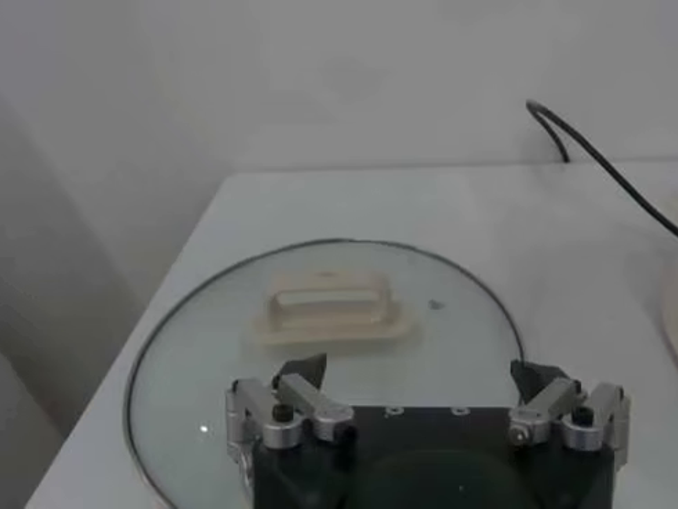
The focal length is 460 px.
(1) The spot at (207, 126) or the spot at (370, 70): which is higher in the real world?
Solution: The spot at (370, 70) is higher.
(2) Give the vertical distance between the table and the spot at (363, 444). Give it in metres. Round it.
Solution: It's 0.14m up.
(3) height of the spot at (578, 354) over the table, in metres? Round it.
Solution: It's 0.00m up.
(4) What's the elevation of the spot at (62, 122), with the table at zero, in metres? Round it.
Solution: Its height is 0.07m.
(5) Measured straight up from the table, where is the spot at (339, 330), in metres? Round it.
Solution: Its height is 0.03m.
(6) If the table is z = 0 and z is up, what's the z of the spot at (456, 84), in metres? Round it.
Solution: Its height is 0.10m.
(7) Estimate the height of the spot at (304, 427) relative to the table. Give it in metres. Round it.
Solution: Its height is 0.14m.
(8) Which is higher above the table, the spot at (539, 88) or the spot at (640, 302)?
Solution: It's the spot at (539, 88).
